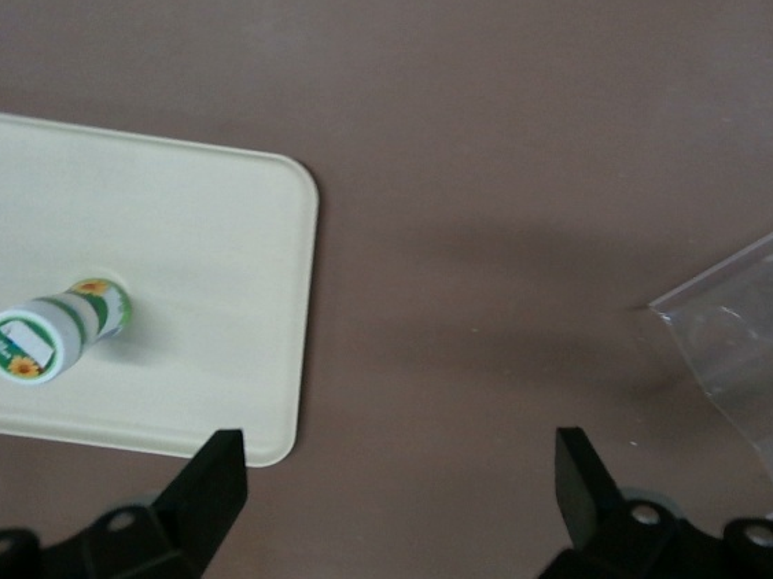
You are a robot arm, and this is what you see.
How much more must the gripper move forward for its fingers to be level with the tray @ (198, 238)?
263 millimeters
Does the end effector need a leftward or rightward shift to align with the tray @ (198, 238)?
left
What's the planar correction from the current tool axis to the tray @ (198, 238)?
178 millimeters to the left; 30 millimeters up
